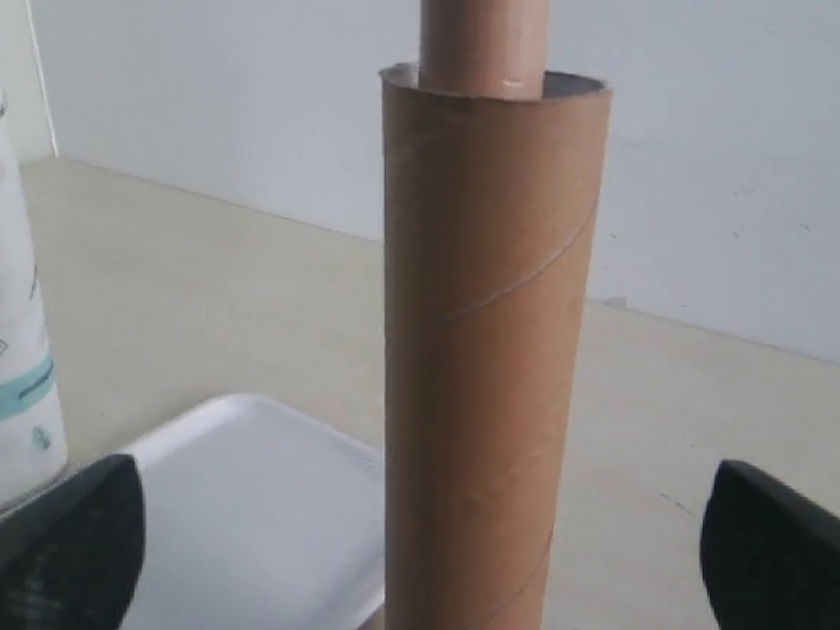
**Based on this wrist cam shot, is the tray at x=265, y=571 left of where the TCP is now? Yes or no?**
Yes

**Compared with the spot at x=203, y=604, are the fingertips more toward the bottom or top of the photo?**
Top

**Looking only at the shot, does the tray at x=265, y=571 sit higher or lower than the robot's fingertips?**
Lower

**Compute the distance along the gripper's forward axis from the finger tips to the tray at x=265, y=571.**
Approx. 19.6cm

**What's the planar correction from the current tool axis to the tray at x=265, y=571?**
8.3cm left and 17.6cm down

